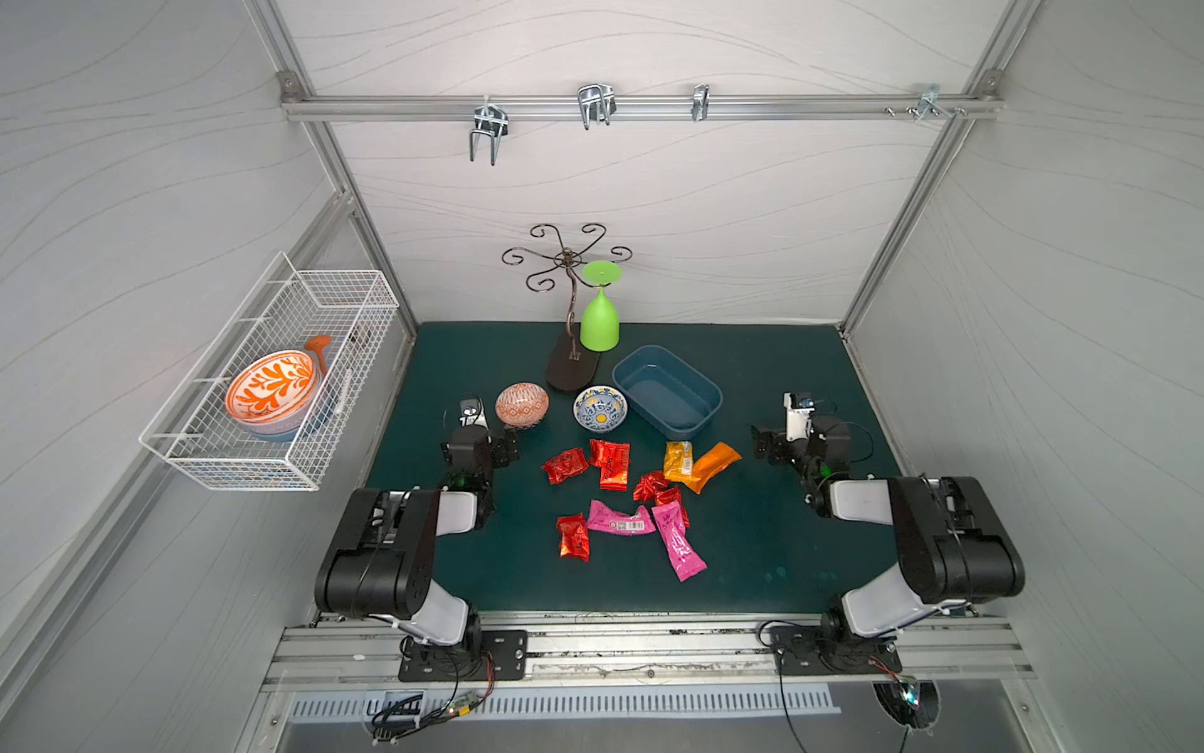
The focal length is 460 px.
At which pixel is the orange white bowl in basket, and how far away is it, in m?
(268, 396), 0.652 m
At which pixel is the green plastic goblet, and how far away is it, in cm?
(599, 327), 92.6 cm
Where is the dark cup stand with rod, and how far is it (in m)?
(571, 368), 1.138 m
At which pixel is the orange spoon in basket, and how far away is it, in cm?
(319, 342), 75.7 cm
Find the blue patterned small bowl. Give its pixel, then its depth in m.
(596, 407), 1.065 m
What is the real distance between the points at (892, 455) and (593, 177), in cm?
87.8
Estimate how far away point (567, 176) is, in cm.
94.7
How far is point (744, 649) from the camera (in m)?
0.765
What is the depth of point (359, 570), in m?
0.454
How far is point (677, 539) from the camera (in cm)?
83.8
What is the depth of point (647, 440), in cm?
102.3
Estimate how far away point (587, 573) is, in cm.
84.2
